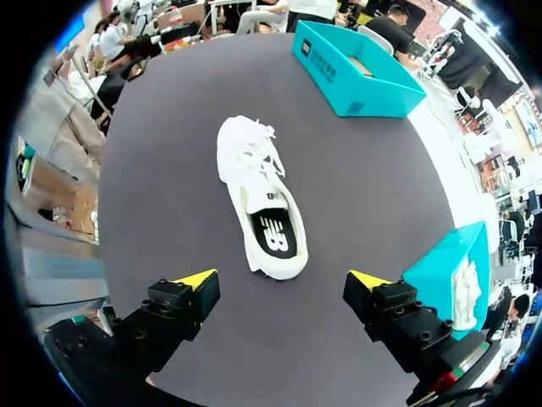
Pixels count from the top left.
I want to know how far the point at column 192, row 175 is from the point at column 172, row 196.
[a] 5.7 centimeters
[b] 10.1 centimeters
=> [a] 5.7 centimeters
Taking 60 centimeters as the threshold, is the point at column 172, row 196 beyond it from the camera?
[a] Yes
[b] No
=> [b] No
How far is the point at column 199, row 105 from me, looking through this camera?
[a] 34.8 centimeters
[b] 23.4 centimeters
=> [a] 34.8 centimeters
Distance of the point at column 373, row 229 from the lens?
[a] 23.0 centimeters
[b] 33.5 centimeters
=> [b] 33.5 centimeters
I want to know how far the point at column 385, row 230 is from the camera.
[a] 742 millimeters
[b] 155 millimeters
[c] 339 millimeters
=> [c] 339 millimeters
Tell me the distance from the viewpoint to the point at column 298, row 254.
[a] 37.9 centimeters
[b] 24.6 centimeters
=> [b] 24.6 centimeters
